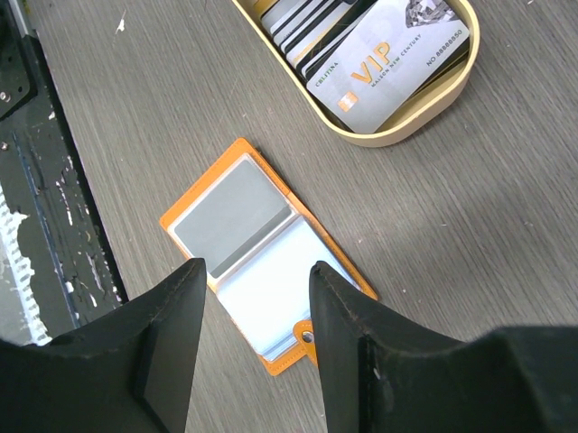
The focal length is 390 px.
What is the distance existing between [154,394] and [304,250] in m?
0.211

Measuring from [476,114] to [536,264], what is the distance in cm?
10.1

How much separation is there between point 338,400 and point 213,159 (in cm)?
26.0

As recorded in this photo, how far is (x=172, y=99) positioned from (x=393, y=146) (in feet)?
0.636

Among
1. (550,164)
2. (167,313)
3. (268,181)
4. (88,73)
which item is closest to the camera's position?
(167,313)

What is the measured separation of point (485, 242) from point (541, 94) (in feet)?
0.316

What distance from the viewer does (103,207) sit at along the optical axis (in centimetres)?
36.3

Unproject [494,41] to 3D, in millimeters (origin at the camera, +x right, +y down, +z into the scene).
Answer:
(131, -112, 258)

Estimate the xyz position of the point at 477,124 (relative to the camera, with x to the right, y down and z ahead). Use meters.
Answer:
(0.121, -0.060, 0.260)

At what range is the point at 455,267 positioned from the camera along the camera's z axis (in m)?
0.261

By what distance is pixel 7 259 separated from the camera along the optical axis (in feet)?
1.315

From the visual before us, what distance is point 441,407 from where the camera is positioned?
0.049m

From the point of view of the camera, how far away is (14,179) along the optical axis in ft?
1.312

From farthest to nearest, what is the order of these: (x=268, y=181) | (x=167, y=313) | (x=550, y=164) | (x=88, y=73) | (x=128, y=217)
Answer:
(x=88, y=73) → (x=128, y=217) → (x=268, y=181) → (x=550, y=164) → (x=167, y=313)

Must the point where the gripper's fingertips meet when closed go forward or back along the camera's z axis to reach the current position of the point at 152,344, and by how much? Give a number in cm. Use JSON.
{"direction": "back", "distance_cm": 7.3}

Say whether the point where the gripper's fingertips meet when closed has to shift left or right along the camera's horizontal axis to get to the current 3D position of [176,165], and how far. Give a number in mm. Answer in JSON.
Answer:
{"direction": "left", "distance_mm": 85}

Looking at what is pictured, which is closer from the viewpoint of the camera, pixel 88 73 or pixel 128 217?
pixel 128 217

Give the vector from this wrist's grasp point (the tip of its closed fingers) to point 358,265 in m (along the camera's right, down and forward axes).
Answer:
(0.062, 0.015, 0.133)

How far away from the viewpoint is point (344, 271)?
27.3cm

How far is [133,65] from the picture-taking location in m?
0.357

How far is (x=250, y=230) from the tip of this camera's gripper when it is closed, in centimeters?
15.0

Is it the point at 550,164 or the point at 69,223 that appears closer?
the point at 550,164

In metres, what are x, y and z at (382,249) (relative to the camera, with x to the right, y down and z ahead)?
(0.064, 0.023, 0.276)

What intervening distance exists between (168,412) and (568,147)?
263 millimetres

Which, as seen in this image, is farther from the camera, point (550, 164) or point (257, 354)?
point (257, 354)

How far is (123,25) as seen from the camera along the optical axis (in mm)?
362

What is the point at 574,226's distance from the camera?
0.240 m
